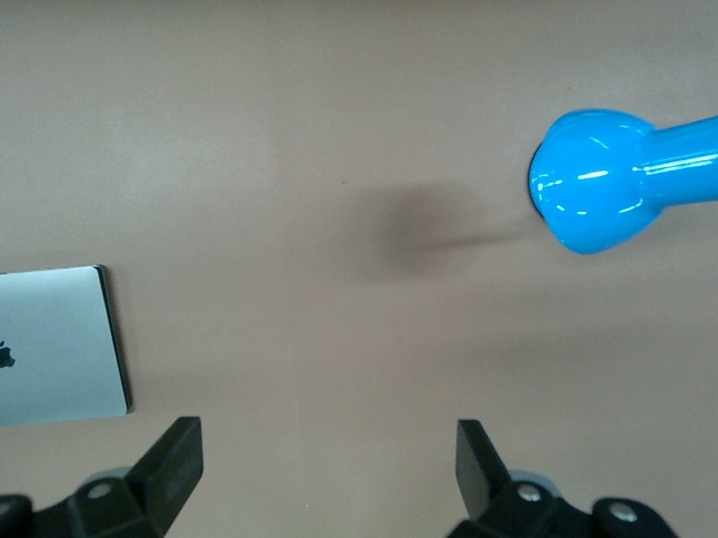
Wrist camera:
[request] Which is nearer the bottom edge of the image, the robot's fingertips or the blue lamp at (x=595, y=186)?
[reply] the robot's fingertips
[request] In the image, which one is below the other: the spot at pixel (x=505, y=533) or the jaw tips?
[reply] the spot at pixel (x=505, y=533)
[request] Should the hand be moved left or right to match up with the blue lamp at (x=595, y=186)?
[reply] right
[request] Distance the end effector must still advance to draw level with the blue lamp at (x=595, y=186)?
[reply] 17.2cm
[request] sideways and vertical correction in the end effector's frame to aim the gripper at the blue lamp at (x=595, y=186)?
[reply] right 18.8cm, up 10.4cm
